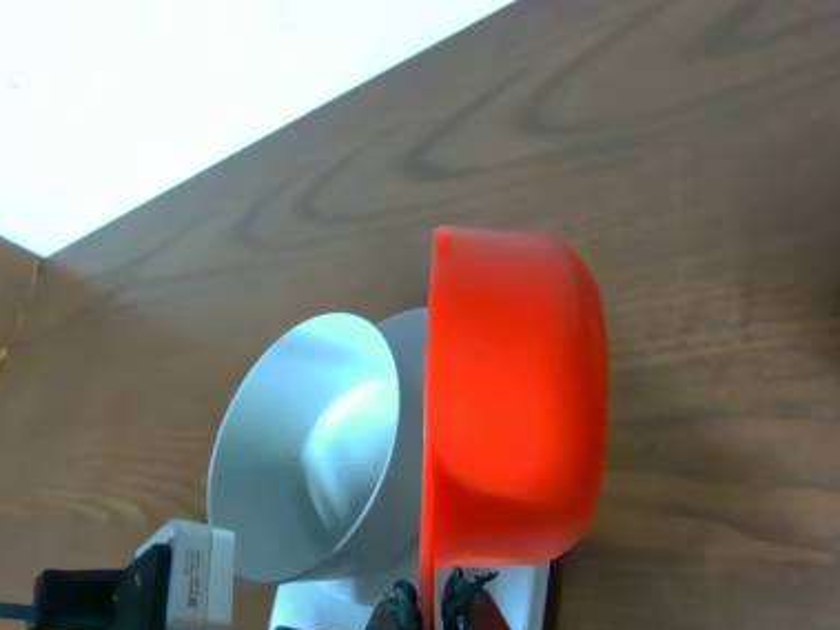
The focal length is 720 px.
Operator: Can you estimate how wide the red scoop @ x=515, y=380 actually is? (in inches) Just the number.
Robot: 0.9
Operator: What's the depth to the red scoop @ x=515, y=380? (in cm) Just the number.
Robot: 9.1
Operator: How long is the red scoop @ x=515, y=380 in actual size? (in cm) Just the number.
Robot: 4.7
